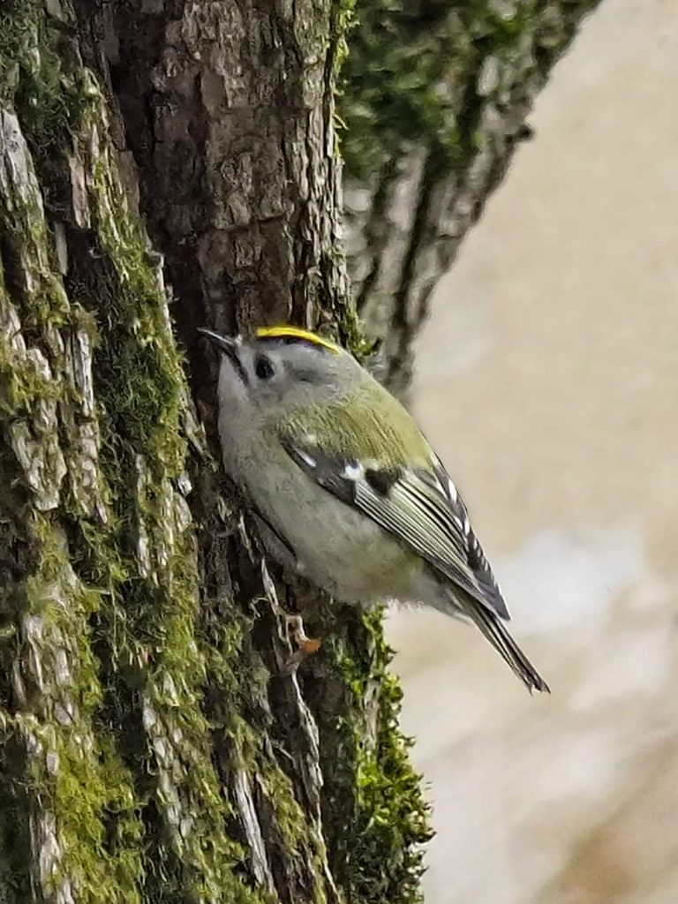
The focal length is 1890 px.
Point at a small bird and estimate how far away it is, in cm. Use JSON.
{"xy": [350, 484], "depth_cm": 32.4}
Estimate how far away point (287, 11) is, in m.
0.273
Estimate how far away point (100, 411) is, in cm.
27.0
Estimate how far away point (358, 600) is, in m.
0.317
